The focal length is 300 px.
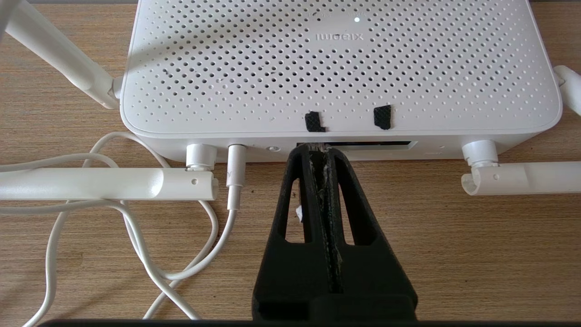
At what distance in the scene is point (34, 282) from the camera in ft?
0.460

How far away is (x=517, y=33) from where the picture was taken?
141 mm

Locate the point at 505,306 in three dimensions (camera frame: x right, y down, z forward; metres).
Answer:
(0.102, 0.066, 0.138)

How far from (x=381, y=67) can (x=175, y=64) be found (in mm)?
96

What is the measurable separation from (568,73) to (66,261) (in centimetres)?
26.4

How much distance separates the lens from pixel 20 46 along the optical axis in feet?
0.613

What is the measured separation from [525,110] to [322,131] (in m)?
0.091

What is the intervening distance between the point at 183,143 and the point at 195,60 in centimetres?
4.0

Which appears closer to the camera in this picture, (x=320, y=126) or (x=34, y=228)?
(x=320, y=126)

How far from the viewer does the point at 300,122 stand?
0.422 ft

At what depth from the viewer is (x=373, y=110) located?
130 millimetres

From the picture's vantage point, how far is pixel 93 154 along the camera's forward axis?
0.149 metres

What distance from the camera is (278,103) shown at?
0.429 ft

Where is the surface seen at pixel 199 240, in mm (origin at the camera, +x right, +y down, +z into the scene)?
(-45, 36, 147)

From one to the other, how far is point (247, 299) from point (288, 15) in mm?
139

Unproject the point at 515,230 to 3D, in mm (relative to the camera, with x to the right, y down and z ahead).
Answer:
(115, 32, 150)

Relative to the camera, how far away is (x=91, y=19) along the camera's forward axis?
194mm

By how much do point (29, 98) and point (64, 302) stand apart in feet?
0.396

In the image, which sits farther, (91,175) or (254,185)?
(254,185)

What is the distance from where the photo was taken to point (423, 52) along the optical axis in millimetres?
138
